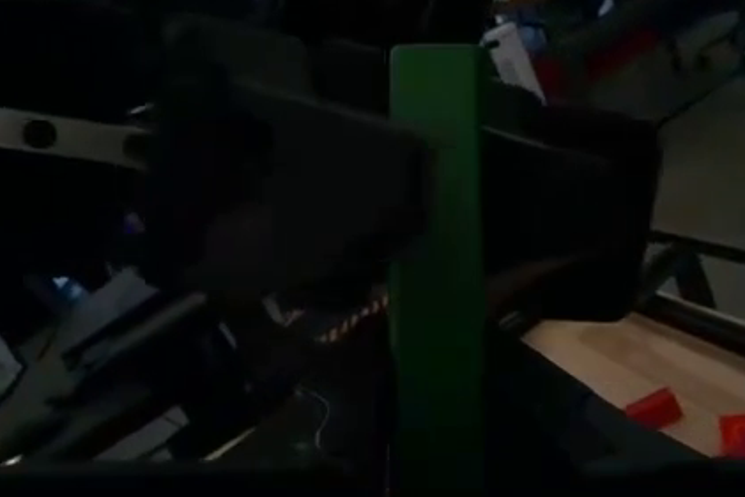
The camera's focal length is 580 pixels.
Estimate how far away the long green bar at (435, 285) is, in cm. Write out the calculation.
Physical size ≈ 1.4 cm
Edge pixels: (390, 285), (483, 285)
Size in the image = 483 − 390 = 93 px
Depth = focal length × physical size / size in the image = 580 × 1.4 / 93 = 8.7 cm
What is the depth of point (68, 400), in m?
0.992
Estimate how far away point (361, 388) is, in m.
0.076
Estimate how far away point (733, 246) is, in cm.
199.3
